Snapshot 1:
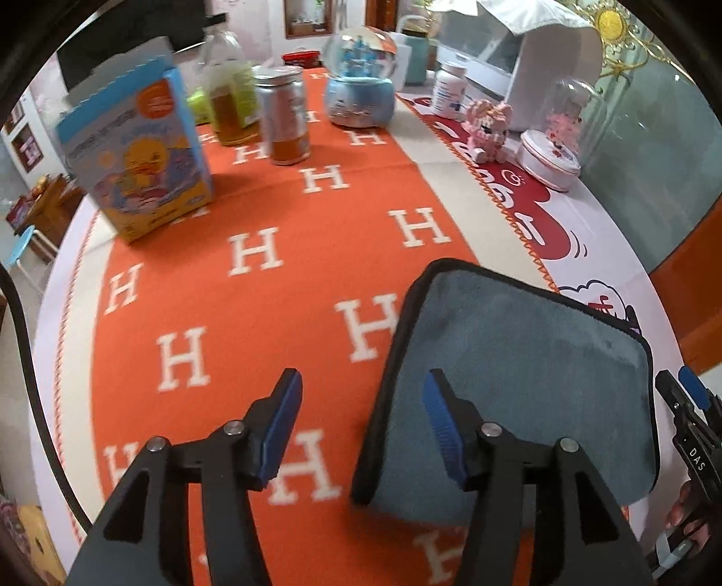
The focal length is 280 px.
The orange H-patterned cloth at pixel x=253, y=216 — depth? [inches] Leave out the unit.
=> 9.5
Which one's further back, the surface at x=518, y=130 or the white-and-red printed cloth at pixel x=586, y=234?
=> surface at x=518, y=130
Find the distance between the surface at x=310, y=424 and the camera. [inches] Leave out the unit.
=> 6.4
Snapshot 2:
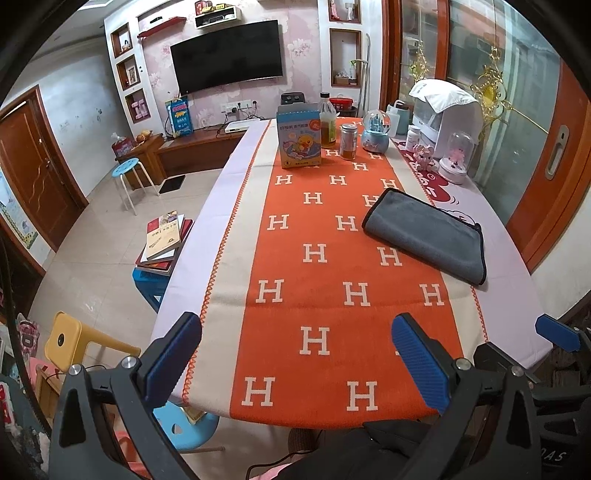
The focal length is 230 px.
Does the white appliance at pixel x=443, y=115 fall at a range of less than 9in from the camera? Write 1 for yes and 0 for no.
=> 0
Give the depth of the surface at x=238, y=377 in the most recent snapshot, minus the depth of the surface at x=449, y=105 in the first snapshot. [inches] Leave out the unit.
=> -2.1
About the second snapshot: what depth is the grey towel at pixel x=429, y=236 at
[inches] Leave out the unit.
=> 17.1
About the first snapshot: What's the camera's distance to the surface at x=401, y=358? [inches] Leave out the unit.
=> 7.0
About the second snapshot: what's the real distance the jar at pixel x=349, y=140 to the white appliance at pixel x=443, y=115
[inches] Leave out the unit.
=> 14.2
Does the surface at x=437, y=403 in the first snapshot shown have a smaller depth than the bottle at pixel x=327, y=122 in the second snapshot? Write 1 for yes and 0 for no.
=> 1
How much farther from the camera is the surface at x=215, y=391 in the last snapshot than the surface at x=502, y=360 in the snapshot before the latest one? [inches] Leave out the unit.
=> 4.1
